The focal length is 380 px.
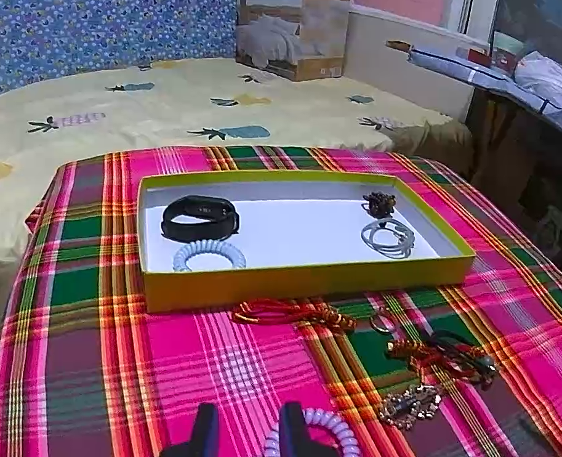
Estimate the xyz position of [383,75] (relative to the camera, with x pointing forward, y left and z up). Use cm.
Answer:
(150.8, -44.3, 67.6)

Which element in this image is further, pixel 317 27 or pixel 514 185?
pixel 317 27

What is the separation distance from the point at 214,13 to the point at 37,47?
76.2cm

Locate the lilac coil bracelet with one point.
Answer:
(349, 444)

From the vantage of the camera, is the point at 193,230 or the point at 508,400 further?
the point at 193,230

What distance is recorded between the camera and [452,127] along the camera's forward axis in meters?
1.209

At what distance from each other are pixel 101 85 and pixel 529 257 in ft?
4.215

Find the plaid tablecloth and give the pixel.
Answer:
(105, 386)

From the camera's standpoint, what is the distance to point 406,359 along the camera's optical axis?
0.239m

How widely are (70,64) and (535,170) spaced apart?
1.757 metres

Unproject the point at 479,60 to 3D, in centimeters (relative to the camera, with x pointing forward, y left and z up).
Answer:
(82.5, -51.4, 46.7)

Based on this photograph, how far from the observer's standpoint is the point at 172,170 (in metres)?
0.428

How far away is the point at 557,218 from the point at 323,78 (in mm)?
1101

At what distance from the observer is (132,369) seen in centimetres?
19.6

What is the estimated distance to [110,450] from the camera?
152 millimetres

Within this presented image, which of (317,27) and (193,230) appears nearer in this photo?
(193,230)

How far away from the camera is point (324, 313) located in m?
0.253

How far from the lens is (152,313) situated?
0.238 m

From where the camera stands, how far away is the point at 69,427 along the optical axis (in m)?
0.156
